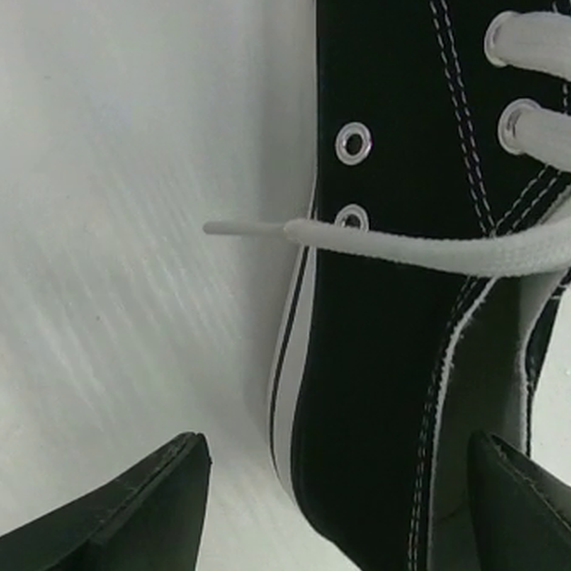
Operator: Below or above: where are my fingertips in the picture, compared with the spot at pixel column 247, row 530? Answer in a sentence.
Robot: The fingertips appear above the spot at pixel column 247, row 530 in the picture.
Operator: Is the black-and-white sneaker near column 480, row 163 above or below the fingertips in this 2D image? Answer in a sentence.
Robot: The black-and-white sneaker near column 480, row 163 appears above the fingertips in the 2D image.
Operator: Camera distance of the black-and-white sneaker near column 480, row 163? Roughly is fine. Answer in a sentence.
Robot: The camera is separated from the black-and-white sneaker near column 480, row 163 by 5 inches.
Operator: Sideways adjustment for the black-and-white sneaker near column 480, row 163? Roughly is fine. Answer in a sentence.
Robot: Relative to the jaws, the side-to-side position of the black-and-white sneaker near column 480, row 163 is 1 inch to the right.
